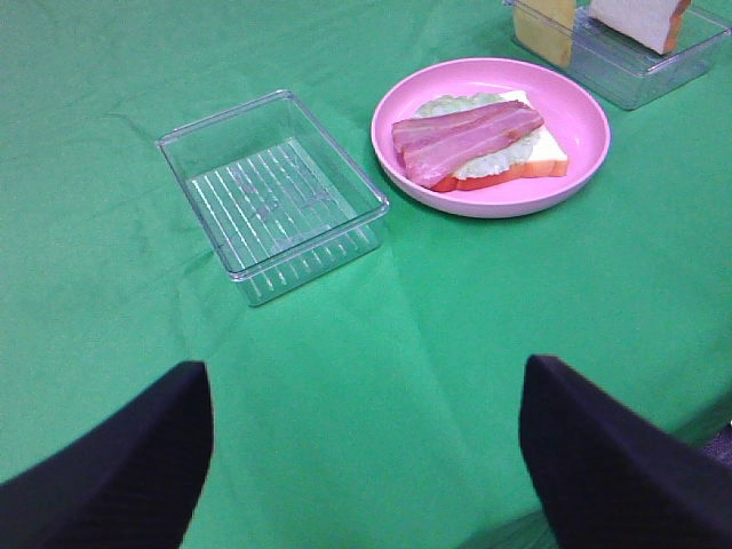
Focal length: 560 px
Q1. Can you tell how far the surface at (717, 151) is from the camera, in m? Format: JSON
A1. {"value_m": 0.517}

Q2. From this vantage point, how far off is the surface at (705, 70), in m? Format: JSON
A2. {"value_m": 0.587}

Q3. which of the surface at (297, 70) and the surface at (164, 277) does the camera see from farther away
Format: JSON
A3. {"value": "surface at (297, 70)"}

Q4. If I'm looking through this camera, how far away is the surface at (456, 391), in m? Format: JSON
A4. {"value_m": 0.381}

Q5. If I'm looking through this camera, how far away is the surface at (470, 153), in m? Format: JSON
A5. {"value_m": 0.493}

Q6. The surface at (535, 366) is how far from the camera, in m? Format: JSON
A6. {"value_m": 0.112}

Q7. Tell me the distance between the surface at (470, 153) and the surface at (535, 366). Use m. Format: JSON
A7. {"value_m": 0.400}

